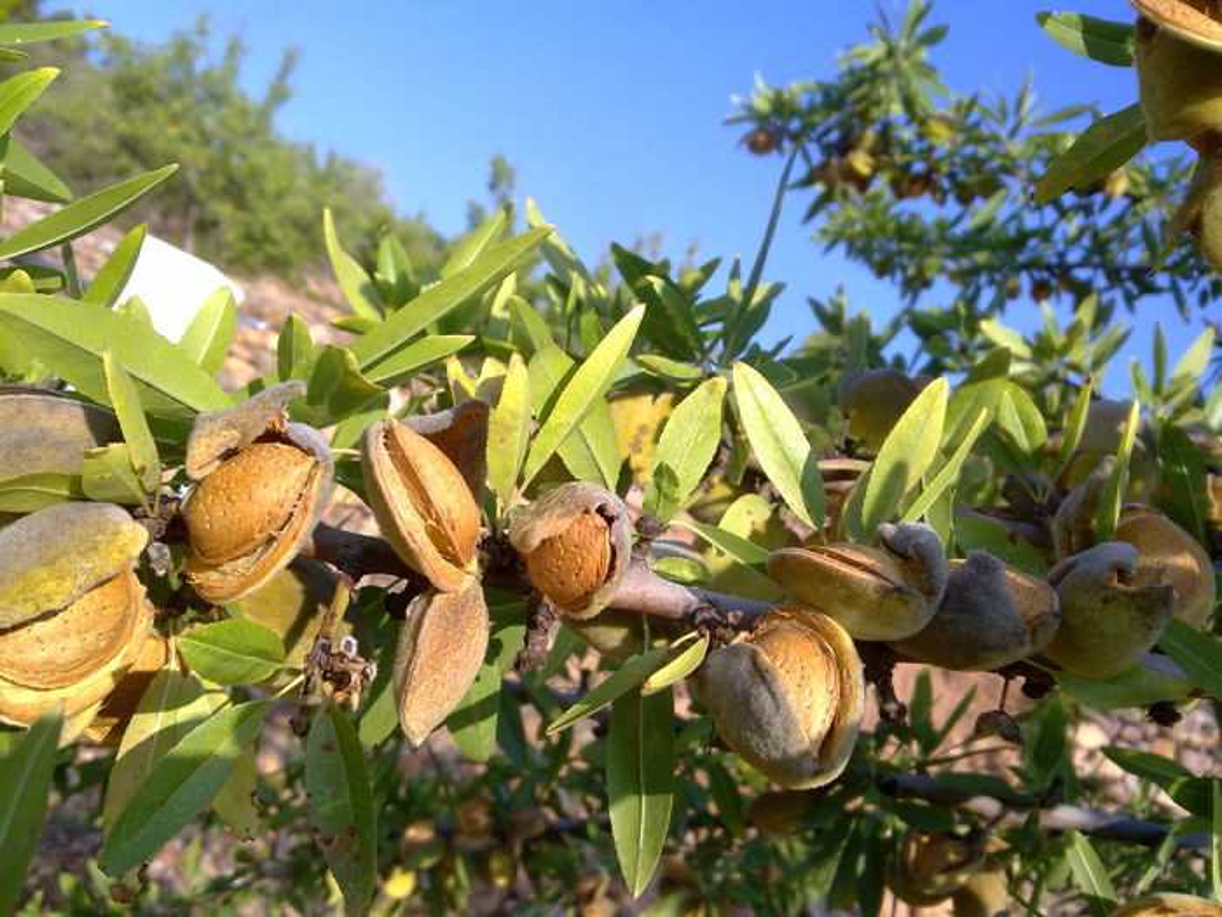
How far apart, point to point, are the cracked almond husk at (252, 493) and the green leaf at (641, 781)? 10.0 centimetres.
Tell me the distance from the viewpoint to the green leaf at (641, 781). 27.1 centimetres.
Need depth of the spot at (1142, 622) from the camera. 24.9 centimetres.
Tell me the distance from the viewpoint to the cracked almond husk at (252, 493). 22.7 centimetres.
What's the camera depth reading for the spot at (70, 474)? 23.3 centimetres.
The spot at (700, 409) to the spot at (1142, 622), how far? 9.8 centimetres.
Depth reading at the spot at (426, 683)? 23.0 centimetres.
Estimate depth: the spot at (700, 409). 28.8 centimetres.
